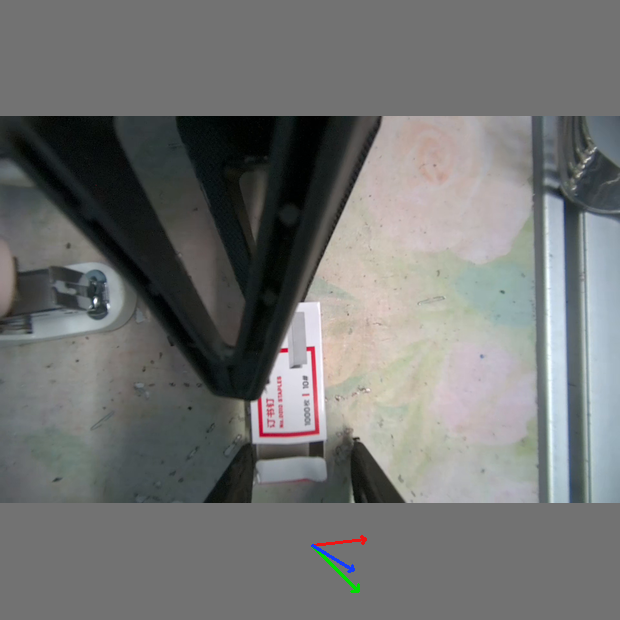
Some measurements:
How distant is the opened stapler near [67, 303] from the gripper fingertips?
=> 10 cm
